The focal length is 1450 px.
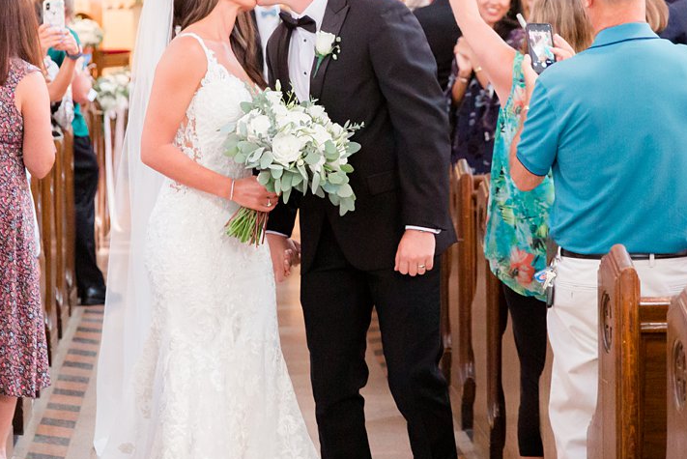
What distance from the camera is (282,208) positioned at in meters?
4.16

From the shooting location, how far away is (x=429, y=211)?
12.9ft

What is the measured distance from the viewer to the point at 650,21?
173 inches

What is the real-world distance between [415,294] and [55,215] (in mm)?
3803

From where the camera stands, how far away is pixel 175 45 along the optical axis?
13.0ft

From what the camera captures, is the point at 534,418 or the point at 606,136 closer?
the point at 606,136

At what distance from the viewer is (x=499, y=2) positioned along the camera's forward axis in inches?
227

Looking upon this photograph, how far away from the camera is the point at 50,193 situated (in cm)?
704

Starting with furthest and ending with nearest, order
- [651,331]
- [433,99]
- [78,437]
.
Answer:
[78,437] → [433,99] → [651,331]

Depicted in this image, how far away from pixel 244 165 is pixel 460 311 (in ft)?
7.00

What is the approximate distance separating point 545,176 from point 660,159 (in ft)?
1.04

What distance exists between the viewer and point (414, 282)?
13.2 ft

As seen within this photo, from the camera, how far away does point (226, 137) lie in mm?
3946

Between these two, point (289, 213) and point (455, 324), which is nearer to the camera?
point (289, 213)

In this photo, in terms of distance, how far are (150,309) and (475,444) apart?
171cm

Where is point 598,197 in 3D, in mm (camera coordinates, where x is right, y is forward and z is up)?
(637, 3635, 81)

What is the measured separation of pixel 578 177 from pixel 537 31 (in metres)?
0.50

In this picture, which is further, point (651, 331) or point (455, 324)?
point (455, 324)

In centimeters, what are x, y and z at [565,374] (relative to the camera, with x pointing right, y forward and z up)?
(57, 379, -37)

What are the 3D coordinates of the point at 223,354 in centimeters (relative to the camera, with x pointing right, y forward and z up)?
(-33, 406, -35)

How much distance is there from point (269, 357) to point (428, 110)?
83 cm

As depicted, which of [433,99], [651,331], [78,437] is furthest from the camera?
[78,437]

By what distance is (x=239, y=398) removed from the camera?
4072mm
